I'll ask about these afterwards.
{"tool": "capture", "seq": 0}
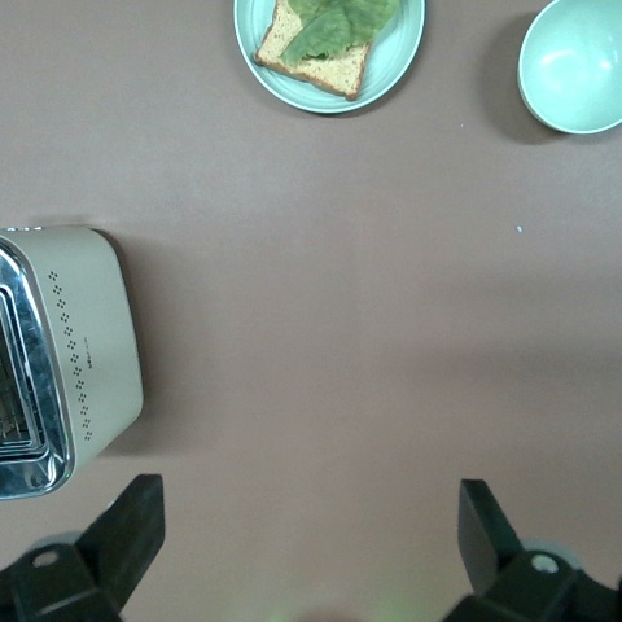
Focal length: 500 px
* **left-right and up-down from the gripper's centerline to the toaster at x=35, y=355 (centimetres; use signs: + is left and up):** (26.2, 0.4)
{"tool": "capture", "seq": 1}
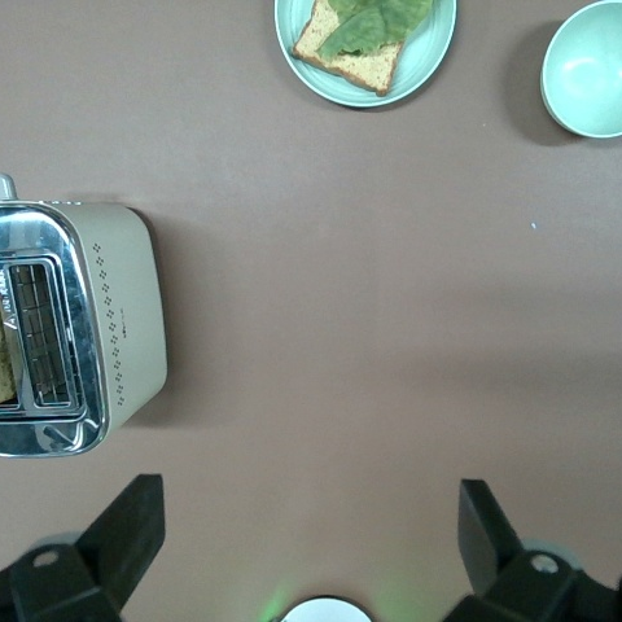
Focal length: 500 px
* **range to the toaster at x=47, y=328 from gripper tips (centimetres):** 42.2
